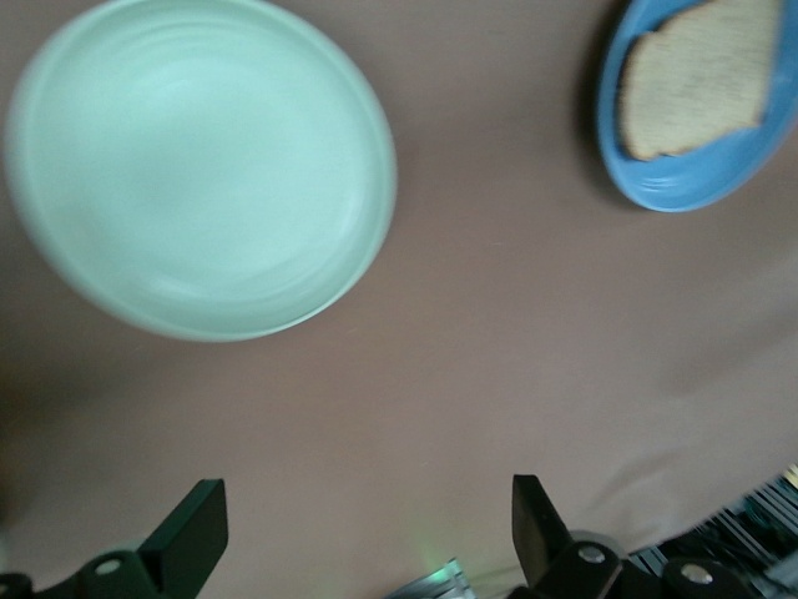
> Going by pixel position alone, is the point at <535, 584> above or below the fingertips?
In the frame, the point at <535, 584> is below the fingertips.
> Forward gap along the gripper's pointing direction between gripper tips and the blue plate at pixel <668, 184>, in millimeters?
Roughly 258 millimeters.
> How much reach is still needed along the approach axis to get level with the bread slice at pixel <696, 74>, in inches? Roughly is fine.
Something like 8 inches.
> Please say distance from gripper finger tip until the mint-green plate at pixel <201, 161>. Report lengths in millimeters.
Roughly 220 millimeters.
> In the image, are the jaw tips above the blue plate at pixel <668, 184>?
No.
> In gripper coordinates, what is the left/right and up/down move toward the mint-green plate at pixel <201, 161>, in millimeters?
Go 110 millimeters to the left and 136 millimeters up.
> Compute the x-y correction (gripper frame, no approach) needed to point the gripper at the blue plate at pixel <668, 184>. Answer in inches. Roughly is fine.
To center the blue plate at pixel <668, 184> on the tool axis, the gripper moves 9 inches to the right and 6 inches up.
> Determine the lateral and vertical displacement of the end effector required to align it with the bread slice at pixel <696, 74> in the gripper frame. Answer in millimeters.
The alignment correction needed for the bread slice at pixel <696, 74> in the end effector's frame is 230 millimeters to the right and 217 millimeters up.
